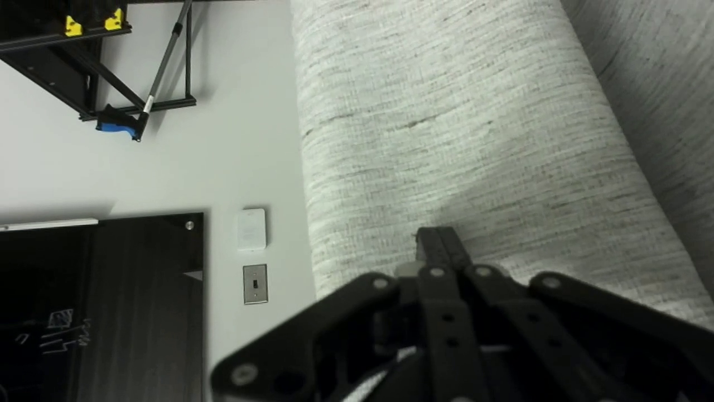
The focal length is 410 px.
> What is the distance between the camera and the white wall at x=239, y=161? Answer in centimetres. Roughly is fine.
around 136 cm
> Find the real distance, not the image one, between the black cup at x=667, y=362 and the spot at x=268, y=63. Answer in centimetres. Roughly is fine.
not in this picture
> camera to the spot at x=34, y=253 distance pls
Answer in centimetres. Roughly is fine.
around 125 cm
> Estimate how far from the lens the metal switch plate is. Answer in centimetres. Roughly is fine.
around 124 cm
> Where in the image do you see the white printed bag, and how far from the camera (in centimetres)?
no white printed bag in view
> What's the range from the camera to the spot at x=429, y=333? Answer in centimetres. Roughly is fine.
around 9 cm
